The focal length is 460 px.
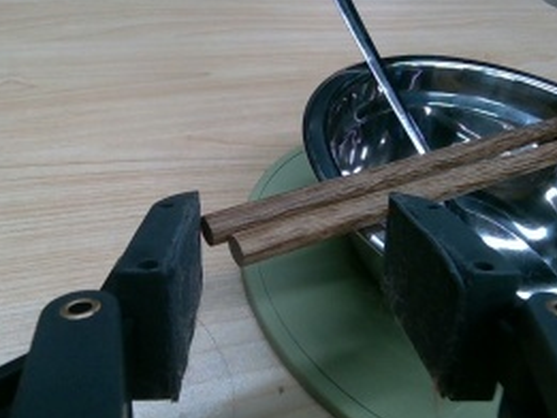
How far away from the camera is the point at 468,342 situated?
0.075 m

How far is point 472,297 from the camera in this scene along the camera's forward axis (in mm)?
73

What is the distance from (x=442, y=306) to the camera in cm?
7.8

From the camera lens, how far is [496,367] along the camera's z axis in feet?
0.250

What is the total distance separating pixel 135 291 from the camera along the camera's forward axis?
2.78 inches

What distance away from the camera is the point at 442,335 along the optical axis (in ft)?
0.259
